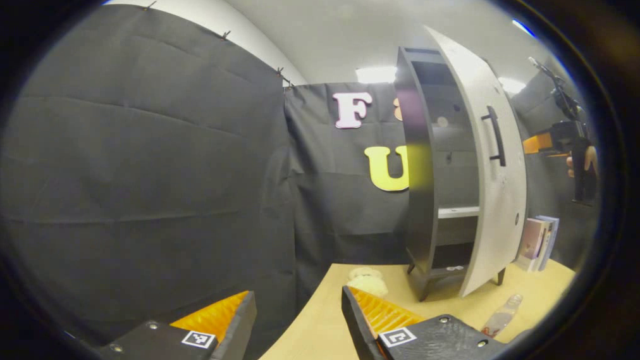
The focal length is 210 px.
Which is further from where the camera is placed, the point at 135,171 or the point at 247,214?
the point at 247,214

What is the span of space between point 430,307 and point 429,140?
2.083ft

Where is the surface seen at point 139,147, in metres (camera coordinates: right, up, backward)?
(-0.664, 0.148, -0.523)

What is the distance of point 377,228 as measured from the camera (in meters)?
1.281

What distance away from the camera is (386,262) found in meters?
1.210

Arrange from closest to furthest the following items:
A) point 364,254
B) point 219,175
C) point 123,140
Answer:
point 123,140 → point 219,175 → point 364,254

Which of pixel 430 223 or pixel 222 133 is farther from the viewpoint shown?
pixel 222 133

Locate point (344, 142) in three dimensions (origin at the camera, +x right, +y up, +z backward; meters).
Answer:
(0.192, 0.316, -1.486)

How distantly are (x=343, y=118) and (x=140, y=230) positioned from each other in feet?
5.118

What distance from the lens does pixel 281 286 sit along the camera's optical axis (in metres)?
1.177

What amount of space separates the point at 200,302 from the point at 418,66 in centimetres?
146.6

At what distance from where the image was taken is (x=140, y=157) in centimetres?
52.8

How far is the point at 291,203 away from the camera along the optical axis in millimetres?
1467

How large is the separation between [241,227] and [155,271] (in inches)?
21.21

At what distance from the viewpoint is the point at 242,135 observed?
1.115 meters

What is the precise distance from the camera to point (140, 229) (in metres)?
0.491

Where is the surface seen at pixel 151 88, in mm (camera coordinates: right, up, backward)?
(-686, 459, -545)

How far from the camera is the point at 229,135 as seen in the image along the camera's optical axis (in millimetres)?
1008

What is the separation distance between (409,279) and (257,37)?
10.984 ft

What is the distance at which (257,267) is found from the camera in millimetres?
1027

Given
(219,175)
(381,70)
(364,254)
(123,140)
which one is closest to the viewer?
(123,140)

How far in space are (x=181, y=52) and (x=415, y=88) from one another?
3.644 ft

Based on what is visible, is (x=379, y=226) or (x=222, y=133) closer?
(x=222, y=133)
